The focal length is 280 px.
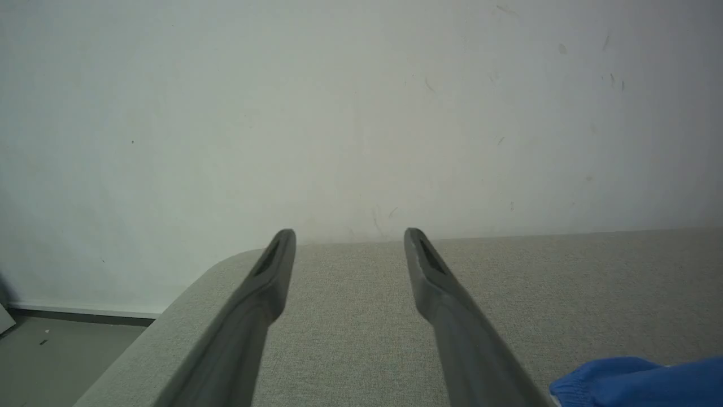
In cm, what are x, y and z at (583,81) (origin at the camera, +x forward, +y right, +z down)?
(41.6, 34.4, -20.9)

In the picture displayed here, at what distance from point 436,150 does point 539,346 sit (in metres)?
0.355

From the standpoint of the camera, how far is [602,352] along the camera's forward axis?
21.6 centimetres

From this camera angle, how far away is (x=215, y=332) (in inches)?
2.56

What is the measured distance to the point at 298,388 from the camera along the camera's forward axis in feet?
0.764

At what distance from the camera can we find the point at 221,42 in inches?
18.66

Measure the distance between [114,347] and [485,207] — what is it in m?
1.130

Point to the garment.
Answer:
(638,382)

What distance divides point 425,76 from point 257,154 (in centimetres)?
34.9

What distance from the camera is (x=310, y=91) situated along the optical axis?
490mm

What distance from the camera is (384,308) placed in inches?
11.86

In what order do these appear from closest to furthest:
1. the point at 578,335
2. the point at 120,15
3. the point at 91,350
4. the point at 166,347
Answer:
1. the point at 578,335
2. the point at 166,347
3. the point at 120,15
4. the point at 91,350

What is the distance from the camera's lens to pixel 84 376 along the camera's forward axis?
0.739 m

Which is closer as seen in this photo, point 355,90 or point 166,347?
point 166,347

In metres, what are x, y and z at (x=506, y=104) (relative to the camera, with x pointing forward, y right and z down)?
(0.450, 0.237, -0.182)

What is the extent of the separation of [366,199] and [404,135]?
145 mm

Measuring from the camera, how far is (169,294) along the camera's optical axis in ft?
2.638

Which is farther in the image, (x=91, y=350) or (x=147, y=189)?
(x=91, y=350)
